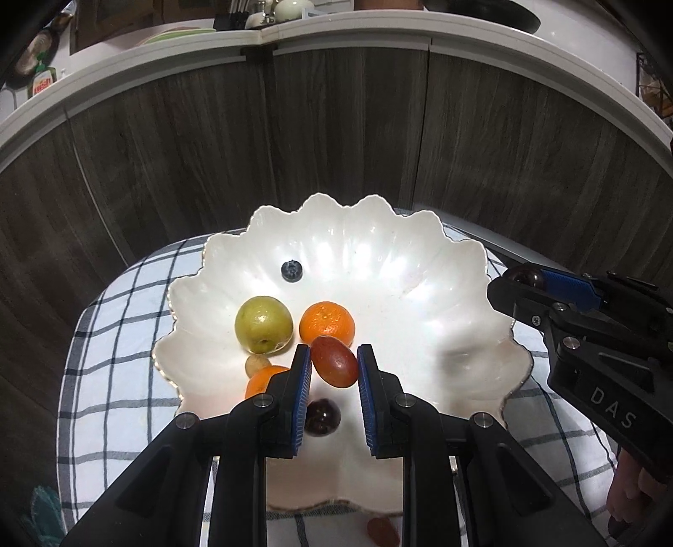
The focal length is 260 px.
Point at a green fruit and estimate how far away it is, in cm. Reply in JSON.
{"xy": [263, 325], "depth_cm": 19.0}
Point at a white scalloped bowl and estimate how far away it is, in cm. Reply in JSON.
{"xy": [412, 287], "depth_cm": 25.9}
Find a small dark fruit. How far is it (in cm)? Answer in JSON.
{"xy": [323, 415], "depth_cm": 15.8}
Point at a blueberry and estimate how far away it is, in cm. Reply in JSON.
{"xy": [290, 270], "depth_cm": 26.7}
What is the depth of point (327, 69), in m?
0.378
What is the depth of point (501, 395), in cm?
13.4
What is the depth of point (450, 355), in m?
0.204
